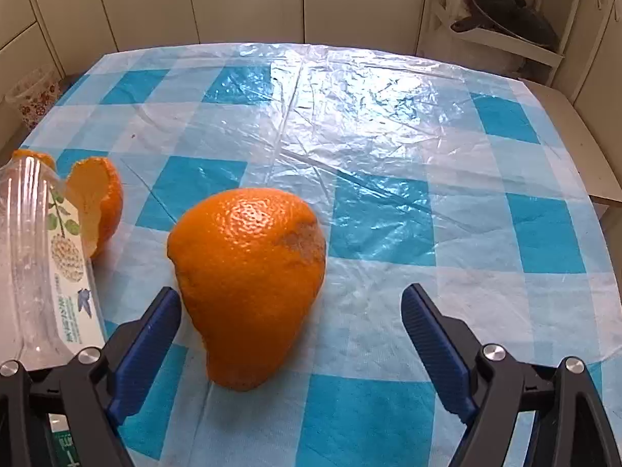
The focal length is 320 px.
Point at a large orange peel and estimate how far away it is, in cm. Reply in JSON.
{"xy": [248, 280], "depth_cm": 10.7}
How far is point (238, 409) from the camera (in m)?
0.109
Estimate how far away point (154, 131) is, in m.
0.214
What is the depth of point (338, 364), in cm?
12.0
